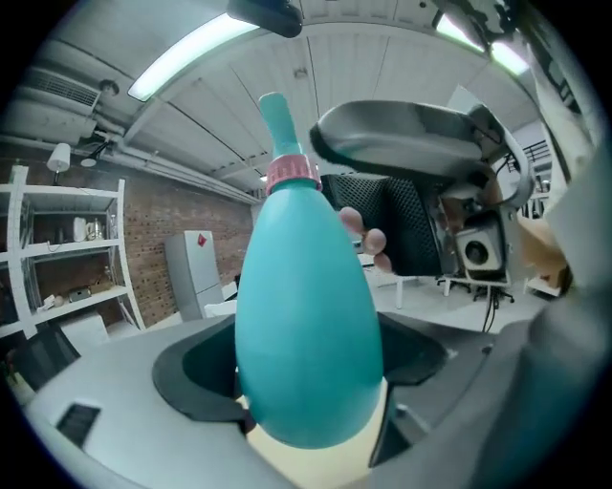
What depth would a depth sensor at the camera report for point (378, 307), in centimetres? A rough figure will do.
approx. 213 cm

